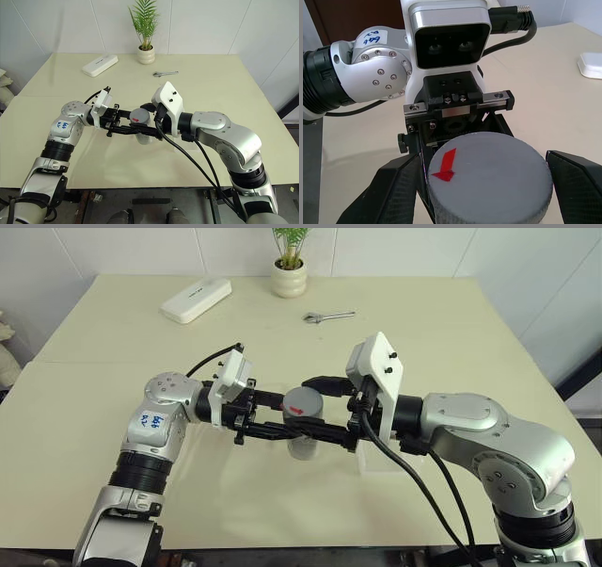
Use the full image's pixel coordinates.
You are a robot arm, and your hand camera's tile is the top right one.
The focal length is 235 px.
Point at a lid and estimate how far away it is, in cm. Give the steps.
Location: (488, 177)
Edge pixels: (428, 186), (552, 186)
Apparent size = 552 - 428 = 124 px
True size ~ 4.6 cm
Depth = focal length * true size / apparent size = 235 * 4.6 / 124 = 8.7 cm
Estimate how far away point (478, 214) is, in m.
0.08
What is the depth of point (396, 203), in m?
0.07
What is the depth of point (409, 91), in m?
0.18
